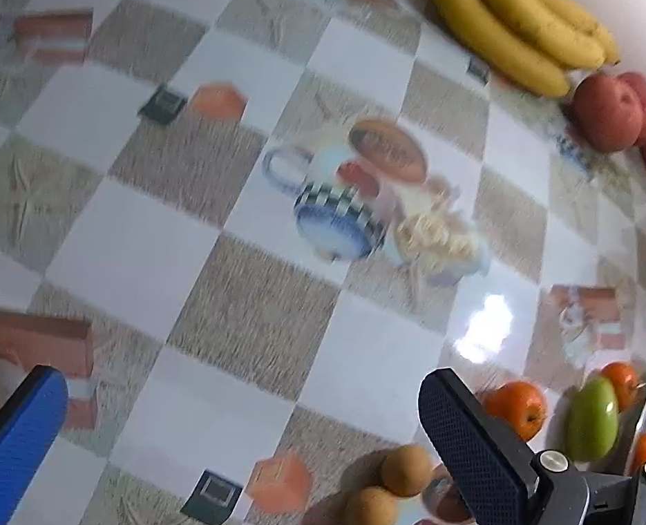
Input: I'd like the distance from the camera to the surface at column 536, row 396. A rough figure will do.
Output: I'd estimate 0.20 metres.
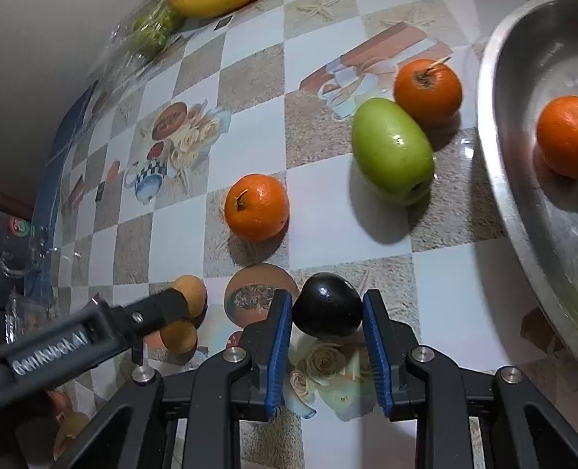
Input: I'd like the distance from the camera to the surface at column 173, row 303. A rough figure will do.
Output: I'd estimate 0.15 metres.
